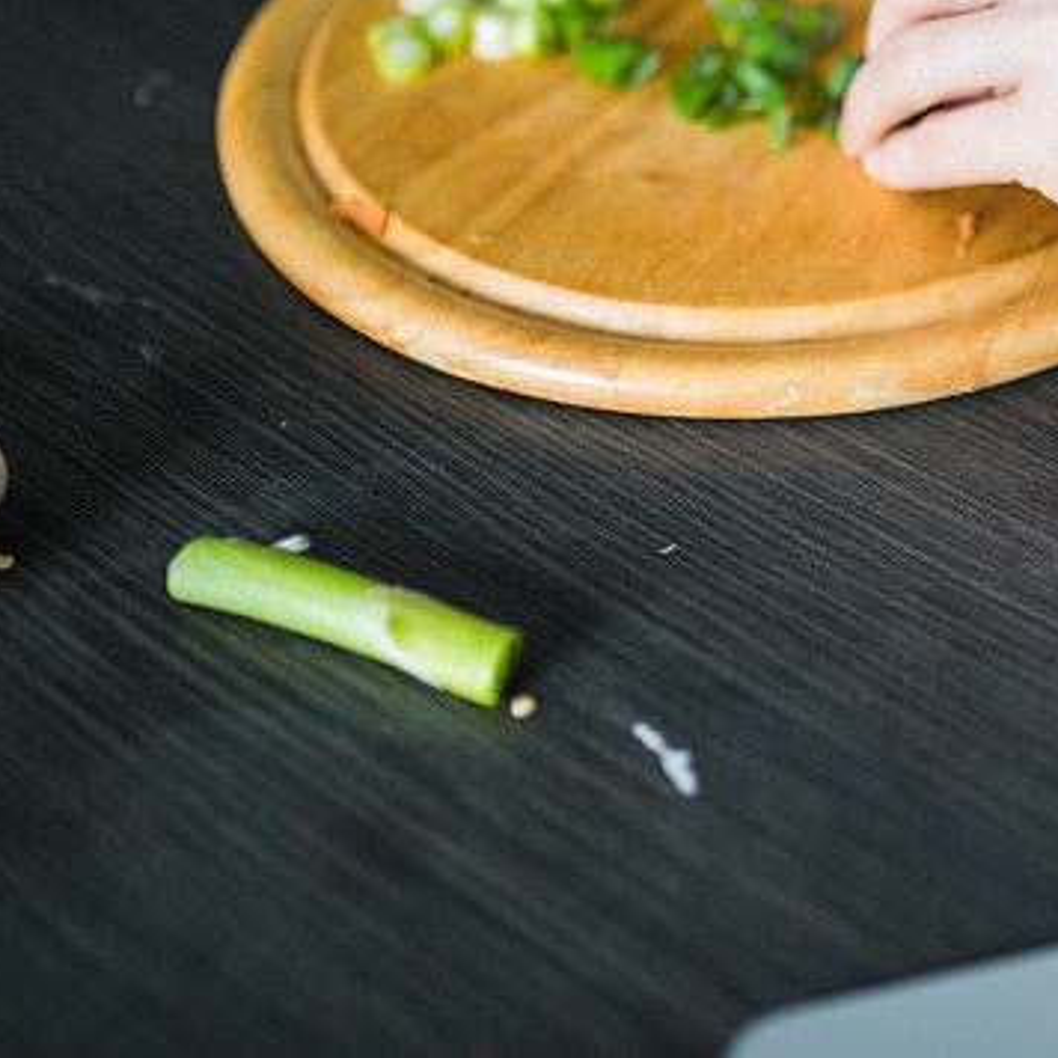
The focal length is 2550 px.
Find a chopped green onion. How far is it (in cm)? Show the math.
Pixel: (349, 613)
Edge pixels: (170, 560), (512, 667)
Apparent span = sqrt((512 - 170)^2 + (667 - 560)^2) = 358 px
Actual span: about 8.5 cm
Distance = focal length * actual span / apparent span = 2550 * 8.5 / 358 = 60.5 cm
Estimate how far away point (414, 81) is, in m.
0.778
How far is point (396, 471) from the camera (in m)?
0.664
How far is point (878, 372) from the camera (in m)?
0.683
